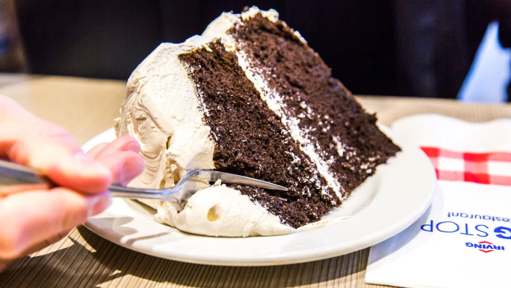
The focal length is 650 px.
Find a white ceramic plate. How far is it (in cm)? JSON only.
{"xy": [326, 242], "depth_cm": 30.1}
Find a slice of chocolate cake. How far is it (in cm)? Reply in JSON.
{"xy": [249, 128], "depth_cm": 37.3}
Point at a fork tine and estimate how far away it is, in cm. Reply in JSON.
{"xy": [243, 180], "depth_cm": 34.5}
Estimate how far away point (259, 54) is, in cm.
41.4
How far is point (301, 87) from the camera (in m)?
0.423
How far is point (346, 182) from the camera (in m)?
0.394
